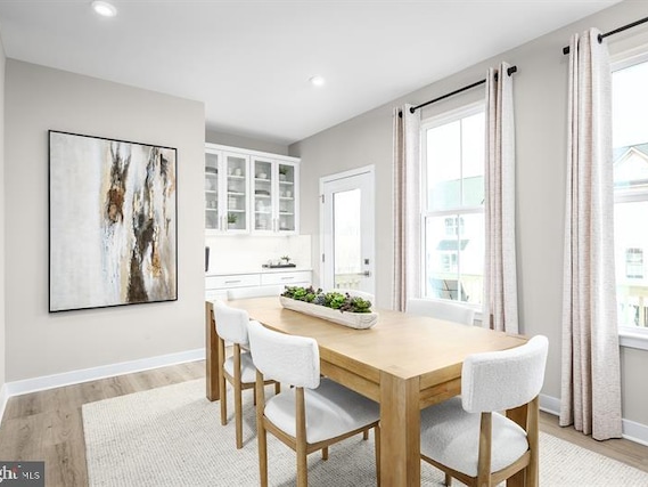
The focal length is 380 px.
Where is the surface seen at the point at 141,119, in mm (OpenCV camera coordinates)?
(-1734, -1183, 3626)

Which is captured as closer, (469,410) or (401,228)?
(469,410)

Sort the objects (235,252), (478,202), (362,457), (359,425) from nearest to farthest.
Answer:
(359,425) < (362,457) < (478,202) < (235,252)

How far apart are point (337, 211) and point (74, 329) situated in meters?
2.98

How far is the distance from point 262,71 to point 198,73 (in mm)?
564

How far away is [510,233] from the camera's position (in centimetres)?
280

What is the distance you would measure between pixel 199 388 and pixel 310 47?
285cm

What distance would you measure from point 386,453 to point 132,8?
9.34ft

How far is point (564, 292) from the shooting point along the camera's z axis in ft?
8.07

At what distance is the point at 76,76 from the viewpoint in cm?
332

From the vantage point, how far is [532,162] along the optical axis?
2.76 metres

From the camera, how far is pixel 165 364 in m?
3.74

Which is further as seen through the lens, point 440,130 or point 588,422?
point 440,130

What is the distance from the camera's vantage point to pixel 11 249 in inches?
119

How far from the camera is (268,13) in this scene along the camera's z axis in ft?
8.01

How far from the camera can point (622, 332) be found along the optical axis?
2332 millimetres

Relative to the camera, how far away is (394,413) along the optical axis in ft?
4.08

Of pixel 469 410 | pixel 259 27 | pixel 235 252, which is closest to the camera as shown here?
pixel 469 410

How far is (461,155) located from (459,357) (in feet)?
7.76

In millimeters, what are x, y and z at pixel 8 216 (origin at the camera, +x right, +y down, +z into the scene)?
(-2468, -214, 2998)

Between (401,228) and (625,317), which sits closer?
(625,317)

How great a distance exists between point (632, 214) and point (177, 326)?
388 cm

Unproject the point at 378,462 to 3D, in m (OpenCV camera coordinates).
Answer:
(0.26, 1.03, 1.77)
